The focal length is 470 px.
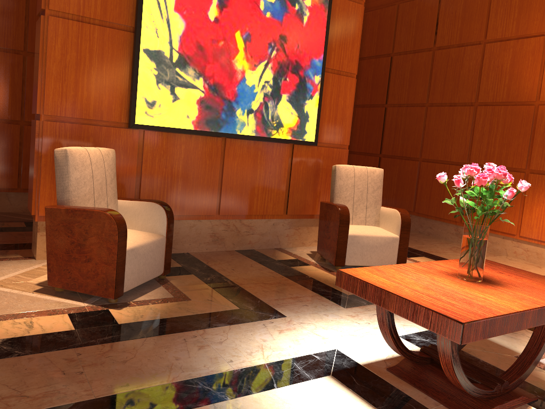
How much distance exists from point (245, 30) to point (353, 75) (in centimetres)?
147

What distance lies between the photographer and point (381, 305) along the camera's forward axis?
2.08m

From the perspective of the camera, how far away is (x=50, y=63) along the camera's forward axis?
12.0ft

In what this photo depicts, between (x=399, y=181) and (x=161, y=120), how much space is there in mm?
4328

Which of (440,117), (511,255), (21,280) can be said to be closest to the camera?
(21,280)

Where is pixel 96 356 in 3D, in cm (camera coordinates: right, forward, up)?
(-87, 233, -84)

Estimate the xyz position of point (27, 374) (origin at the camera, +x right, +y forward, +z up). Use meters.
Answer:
(-1.09, 2.10, -0.84)

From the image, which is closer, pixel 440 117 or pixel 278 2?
pixel 278 2

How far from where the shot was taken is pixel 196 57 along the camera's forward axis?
4.20m

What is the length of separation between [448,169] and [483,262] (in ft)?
14.6

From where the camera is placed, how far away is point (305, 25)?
4.77m

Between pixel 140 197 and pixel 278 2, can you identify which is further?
pixel 278 2

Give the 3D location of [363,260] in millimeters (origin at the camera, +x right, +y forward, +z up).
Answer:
(854, 4411, -697)

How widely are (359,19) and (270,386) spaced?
4.21 m

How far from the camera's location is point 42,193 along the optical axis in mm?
3740

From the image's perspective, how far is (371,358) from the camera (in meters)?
2.60

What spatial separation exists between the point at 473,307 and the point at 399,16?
20.9 feet

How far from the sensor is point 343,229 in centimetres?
433

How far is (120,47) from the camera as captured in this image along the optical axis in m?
3.91

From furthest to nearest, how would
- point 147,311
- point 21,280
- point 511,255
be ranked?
point 511,255 > point 21,280 > point 147,311

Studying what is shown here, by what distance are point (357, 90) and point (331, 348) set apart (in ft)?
20.0

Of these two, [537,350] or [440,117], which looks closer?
[537,350]

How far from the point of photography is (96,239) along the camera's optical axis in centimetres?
299
